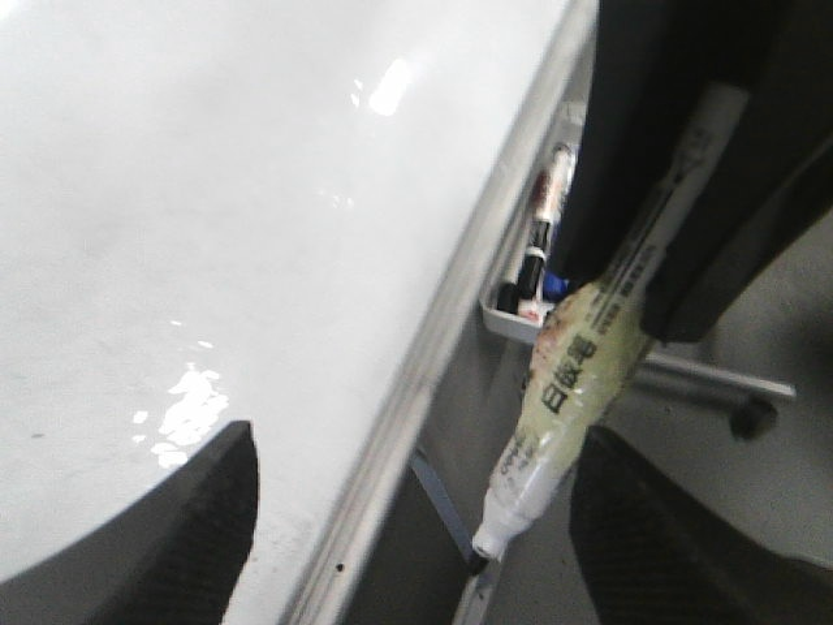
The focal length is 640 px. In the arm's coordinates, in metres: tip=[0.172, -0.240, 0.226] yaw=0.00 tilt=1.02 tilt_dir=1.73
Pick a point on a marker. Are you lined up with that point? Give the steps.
Marker: pixel (573, 378)
Spot straight below the gripper: (464, 557)
Offset right in the image ≈ 0.031 m
Offset up in the image ≈ 0.023 m
Image right, in the arm's axes = (cos(yaw), sin(yaw)) = (cos(0.00), sin(0.00)) = (1.000, 0.000)
Image up, in the arm's axes = (-sin(yaw), cos(yaw)) = (0.000, 1.000)
Move = offset right × image right + offset up × image up = 0.031 × (1.000, 0.000) + 0.023 × (0.000, 1.000) = (0.031, 0.023) m
New position = tip + move = (0.172, -0.240) + (0.031, 0.023) = (0.203, -0.217) m
Length of the move = √(0.031² + 0.023²) = 0.039 m
Lined up (within 0.02 m)? 0.039 ≥ 0.02, so no
